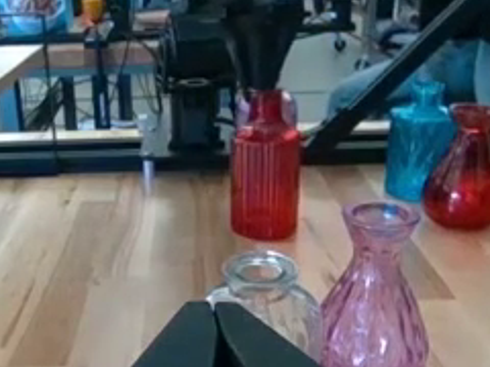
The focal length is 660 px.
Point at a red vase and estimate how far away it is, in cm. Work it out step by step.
Location: (466, 182)
Endpoints: (464, 105), (464, 229)
Size in the image = 229 − 105 = 124 px
Actual size ≈ 10.8 cm
Depth = focal length × actual size / size in the image = 660 × 10.8 / 124 = 57.5 cm
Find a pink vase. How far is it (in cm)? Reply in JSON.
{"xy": [374, 335], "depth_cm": 34.0}
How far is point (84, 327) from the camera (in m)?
0.456
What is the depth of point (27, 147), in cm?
79.8
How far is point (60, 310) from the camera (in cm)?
47.8
